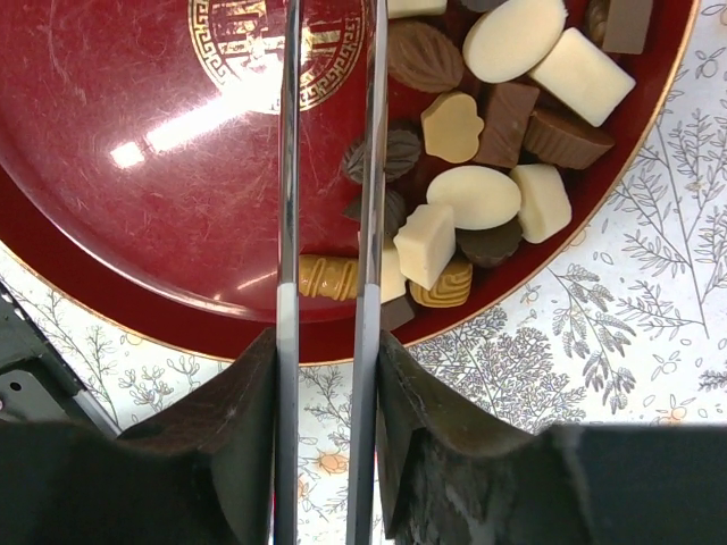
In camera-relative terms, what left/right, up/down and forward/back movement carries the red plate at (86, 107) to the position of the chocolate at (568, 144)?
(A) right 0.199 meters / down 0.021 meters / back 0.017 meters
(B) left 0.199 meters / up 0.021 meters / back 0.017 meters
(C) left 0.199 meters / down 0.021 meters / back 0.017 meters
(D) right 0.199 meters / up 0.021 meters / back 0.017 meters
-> A
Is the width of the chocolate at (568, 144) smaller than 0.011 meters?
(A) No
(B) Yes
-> A
